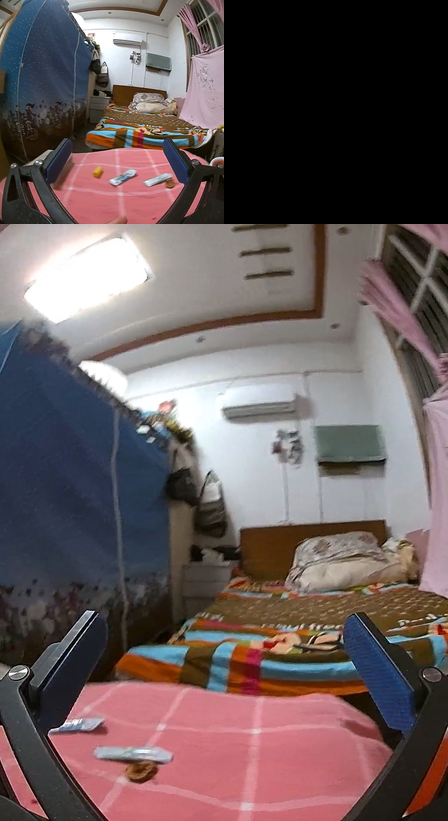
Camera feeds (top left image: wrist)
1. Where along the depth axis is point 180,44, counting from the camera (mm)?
1708 millimeters
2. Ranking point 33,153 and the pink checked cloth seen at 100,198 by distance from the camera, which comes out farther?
point 33,153
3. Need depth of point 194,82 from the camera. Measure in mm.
1387 millimeters
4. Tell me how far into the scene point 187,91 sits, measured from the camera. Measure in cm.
160.3 centimeters
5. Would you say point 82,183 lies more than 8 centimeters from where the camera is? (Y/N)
Y
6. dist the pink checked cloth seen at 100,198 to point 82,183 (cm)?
5.7 centimeters
